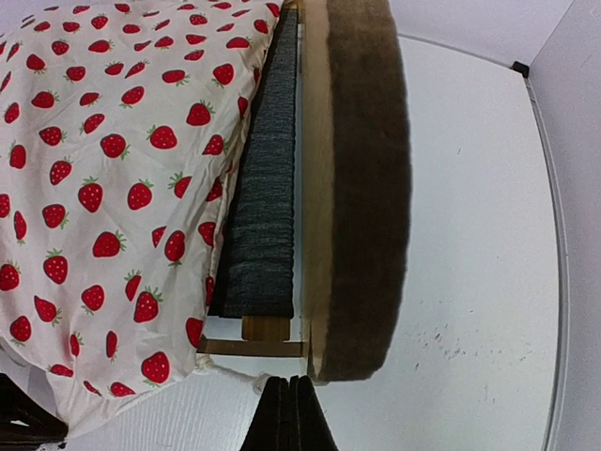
- Please identify which of the spot at pixel (x=518, y=84) and the spot at pixel (x=226, y=411) is nearest the camera.
= spot at pixel (x=226, y=411)
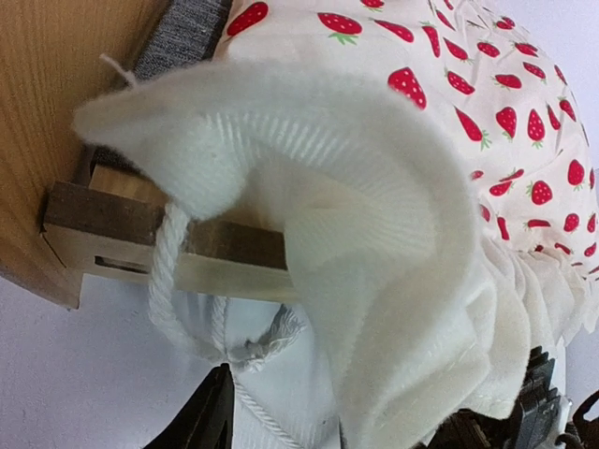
- Please identify which of the spot at pixel (x=343, y=188) and the spot at pixel (x=268, y=264) is nearest the camera.
= spot at pixel (x=343, y=188)
